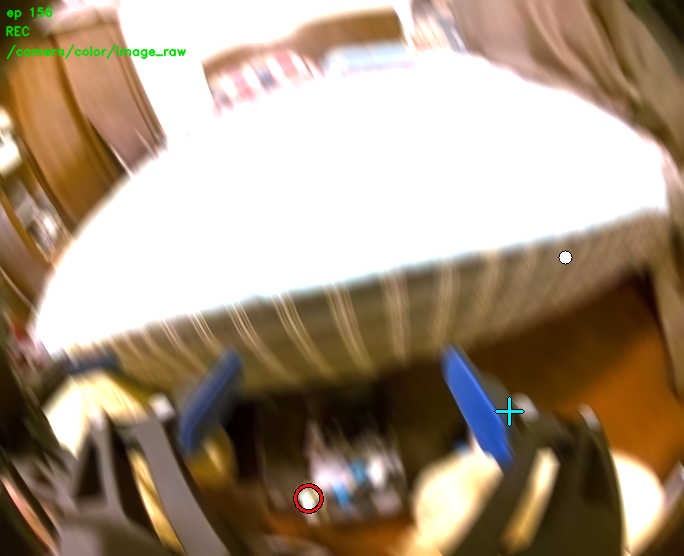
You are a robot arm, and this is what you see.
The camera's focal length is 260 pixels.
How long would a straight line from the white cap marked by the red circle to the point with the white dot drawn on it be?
Roughly 54.2 centimetres.
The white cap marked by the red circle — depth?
Somewhere near 36.6 centimetres.
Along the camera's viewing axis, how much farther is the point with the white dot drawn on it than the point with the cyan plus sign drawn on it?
12.0 centimetres more distance.
